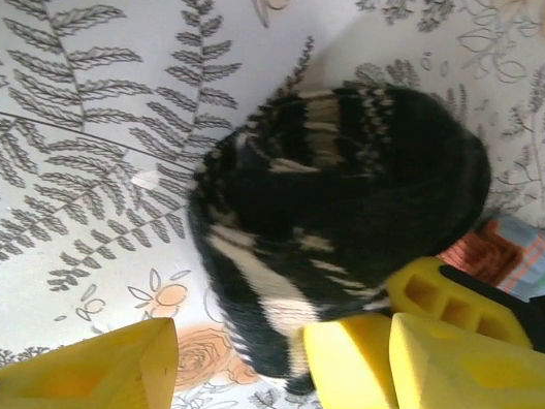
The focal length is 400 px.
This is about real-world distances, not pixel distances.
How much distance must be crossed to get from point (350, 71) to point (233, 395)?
163mm

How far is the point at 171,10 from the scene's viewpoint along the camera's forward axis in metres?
0.087

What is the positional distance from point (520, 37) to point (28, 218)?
0.173 metres

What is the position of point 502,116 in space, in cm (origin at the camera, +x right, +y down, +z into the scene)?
(9.9, -3.8, 17.0)

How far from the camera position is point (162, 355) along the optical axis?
82mm

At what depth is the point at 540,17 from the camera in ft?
0.471

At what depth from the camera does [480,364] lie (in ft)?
0.235

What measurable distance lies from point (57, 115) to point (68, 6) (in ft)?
0.077

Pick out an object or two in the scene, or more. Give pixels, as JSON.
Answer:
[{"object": "black-and-cream striped sock", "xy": [357, 198]}]

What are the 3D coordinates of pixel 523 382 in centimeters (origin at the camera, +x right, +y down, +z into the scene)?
(4.1, 2.9, 6.6)

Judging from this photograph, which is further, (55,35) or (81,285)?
(81,285)

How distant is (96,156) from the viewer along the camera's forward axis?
0.323 ft

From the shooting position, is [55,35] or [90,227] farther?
[90,227]

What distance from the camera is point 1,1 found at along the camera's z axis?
0.073 metres

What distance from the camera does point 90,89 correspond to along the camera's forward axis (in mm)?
89

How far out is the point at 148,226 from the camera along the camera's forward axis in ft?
0.387

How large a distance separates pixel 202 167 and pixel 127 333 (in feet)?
0.153
